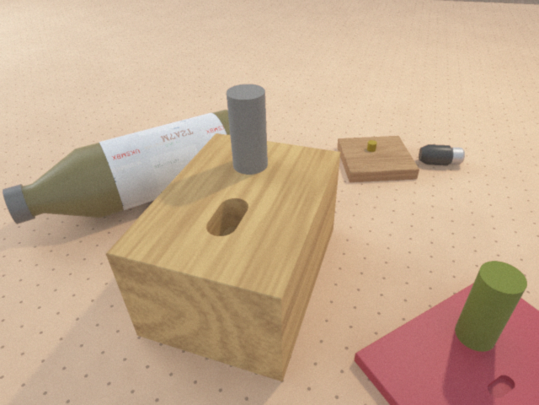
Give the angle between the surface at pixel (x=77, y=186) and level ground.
~62°
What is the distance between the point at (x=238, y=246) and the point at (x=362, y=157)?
~8.9 inches
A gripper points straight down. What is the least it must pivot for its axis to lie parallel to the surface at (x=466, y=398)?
~90°
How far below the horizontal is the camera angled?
~38°
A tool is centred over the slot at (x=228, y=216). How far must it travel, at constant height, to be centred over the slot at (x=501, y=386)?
~6.5 inches
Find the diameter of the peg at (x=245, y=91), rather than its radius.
~1.0 inches
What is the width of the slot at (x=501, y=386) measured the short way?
~0.3 inches
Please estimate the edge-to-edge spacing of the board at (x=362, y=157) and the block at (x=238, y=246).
~2.8 inches
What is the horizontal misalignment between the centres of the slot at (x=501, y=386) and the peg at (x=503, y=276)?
~1.3 inches
